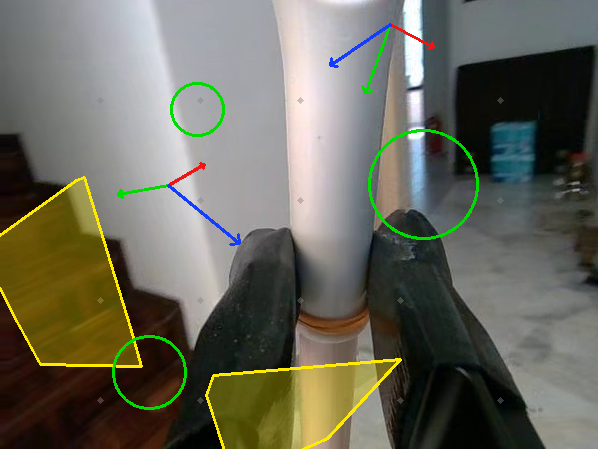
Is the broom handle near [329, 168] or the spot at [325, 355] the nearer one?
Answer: Looks like the broom handle near [329, 168].
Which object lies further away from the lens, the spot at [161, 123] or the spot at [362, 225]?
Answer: I think the spot at [161, 123].
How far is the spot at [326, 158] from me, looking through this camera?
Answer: The spot at [326, 158] sits about 3.0 in away.
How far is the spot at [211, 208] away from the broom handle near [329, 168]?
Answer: It comes to 32.7 in.
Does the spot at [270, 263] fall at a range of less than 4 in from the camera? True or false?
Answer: true
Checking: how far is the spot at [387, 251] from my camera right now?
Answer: That's 3.4 in.
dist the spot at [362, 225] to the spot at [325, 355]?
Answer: The distance is about 1.7 in.
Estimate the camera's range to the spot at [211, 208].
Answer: The depth is 34.6 in.
